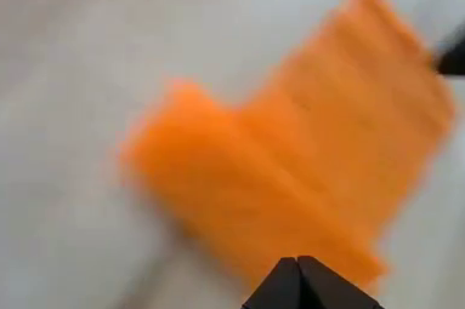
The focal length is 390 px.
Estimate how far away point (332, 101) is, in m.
0.202
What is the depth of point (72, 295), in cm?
14.1
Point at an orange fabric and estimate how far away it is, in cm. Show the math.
Pixel: (259, 221)
Edge pixels: (211, 250), (286, 171)
Apparent size = sqrt((286 - 211)^2 + (250 - 171)^2) = 109 px
Physical size: about 5.0 cm
Distance = focal length * physical size / apparent size = 390 * 5.0 / 109 = 17.9 cm
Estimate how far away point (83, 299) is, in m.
0.142
